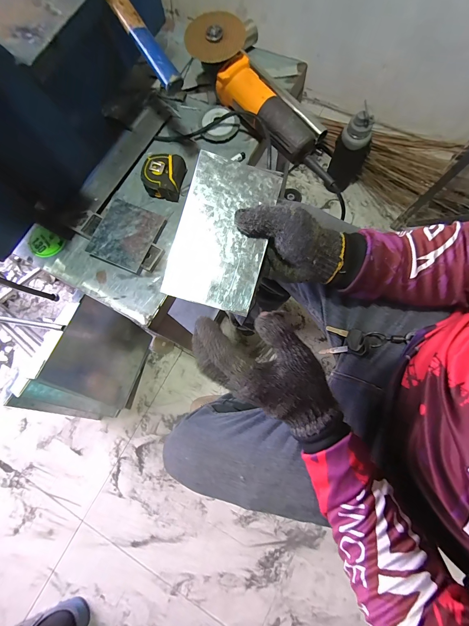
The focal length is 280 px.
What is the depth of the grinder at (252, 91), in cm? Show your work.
Edge pixels: (198, 15), (333, 193)
Actual span: about 39.4 cm
Span in pixels = sqrt((333 - 198)^2 + (193 - 15)^2) = 223 px
Distance from the camera = focal length * actual span / span in pixels = 280 * 39.4 / 223 = 49.5 cm
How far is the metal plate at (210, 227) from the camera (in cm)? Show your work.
Edge pixels: (243, 162), (203, 305)
Actual span: about 16.8 cm
Span in pixels = sqrt((243 - 203)^2 + (305 - 162)^2) = 148 px
Distance from the camera = focal length * actual span / span in pixels = 280 * 16.8 / 148 = 31.8 cm
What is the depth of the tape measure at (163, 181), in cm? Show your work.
Edge pixels: (167, 154), (167, 201)
Actual span: about 8.5 cm
Span in pixels = 201 - 154 = 47 px
Distance from the camera = focal length * actual span / span in pixels = 280 * 8.5 / 47 = 50.6 cm
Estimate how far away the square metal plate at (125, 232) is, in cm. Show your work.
Edge pixels: (96, 228), (163, 255)
Actual span: about 12.4 cm
Span in pixels = sqrt((163 - 96)^2 + (255 - 228)^2) = 72 px
Distance from the camera = focal length * actual span / span in pixels = 280 * 12.4 / 72 = 48.2 cm
